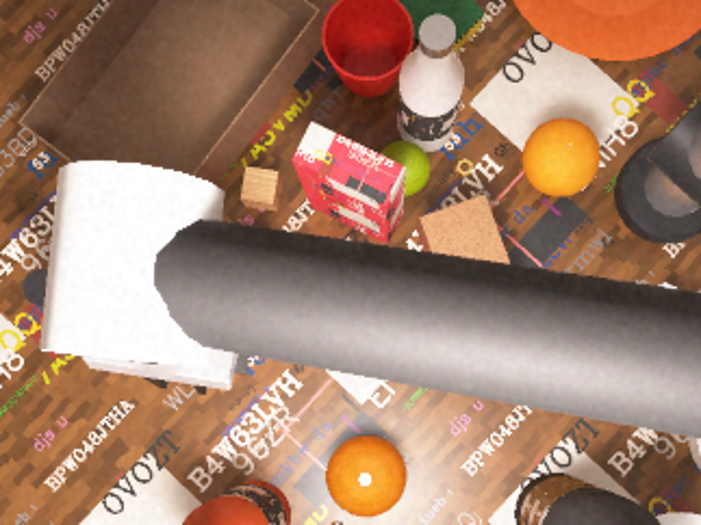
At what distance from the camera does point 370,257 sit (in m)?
0.381

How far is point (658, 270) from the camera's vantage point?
90.8cm

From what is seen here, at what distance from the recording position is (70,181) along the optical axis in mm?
406

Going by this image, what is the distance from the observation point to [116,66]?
3.182 ft

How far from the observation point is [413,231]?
92.7cm

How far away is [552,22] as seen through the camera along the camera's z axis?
37.17 inches

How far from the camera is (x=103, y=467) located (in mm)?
901

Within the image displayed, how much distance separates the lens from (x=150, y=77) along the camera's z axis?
0.966 meters

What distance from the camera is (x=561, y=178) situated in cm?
86.6
